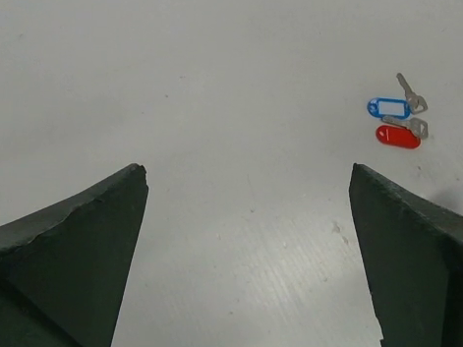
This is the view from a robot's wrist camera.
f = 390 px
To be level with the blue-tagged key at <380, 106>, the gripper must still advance 0.205 metres.
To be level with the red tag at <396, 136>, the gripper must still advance 0.173 metres.
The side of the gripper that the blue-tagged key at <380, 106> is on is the right.
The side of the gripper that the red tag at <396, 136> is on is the right.
